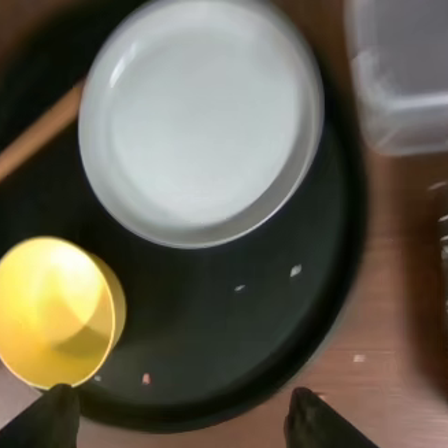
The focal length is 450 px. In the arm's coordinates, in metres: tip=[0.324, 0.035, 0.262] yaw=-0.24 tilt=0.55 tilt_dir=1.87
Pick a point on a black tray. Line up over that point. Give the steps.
Black tray: at (229, 317)
Where the gripper would land: (280, 303)
Offset right in the image: about -0.040 m
Offset up in the image: about -0.013 m
Image right, in the arm's axes = (cos(yaw), sin(yaw)) = (cos(-0.24), sin(-0.24)) = (0.971, -0.238)
Image up, in the arm's axes = (-sin(yaw), cos(yaw)) = (0.238, 0.971)
Move = offset right * image right + offset up * image up = -0.040 * (0.971, -0.238) + (-0.013) * (0.238, 0.971) = (-0.042, -0.003) m
New position = tip + move = (0.324, 0.035) + (-0.042, -0.003) = (0.282, 0.032) m
Length of the move = sqrt((-0.042)^2 + (-0.003)^2) = 0.042 m
Lined up already (within 0.02 m)? 0.042 >= 0.02, so no
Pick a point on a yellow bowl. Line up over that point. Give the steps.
Yellow bowl: at (55, 308)
Where the gripper would land: (280, 303)
Offset right in the image: about -0.199 m
Offset up in the image: about -0.012 m
Image right, in the arm's axes = (cos(yaw), sin(yaw)) = (cos(-0.24), sin(-0.24)) = (0.971, -0.238)
Image up, in the arm's axes = (-sin(yaw), cos(yaw)) = (0.238, 0.971)
Move = offset right * image right + offset up * image up = -0.199 * (0.971, -0.238) + (-0.012) * (0.238, 0.971) = (-0.196, 0.036) m
New position = tip + move = (0.324, 0.035) + (-0.196, 0.036) = (0.128, 0.071) m
Length of the move = sqrt((-0.196)^2 + 0.036^2) = 0.199 m
Lined up already (within 0.02 m)? 0.199 >= 0.02, so no
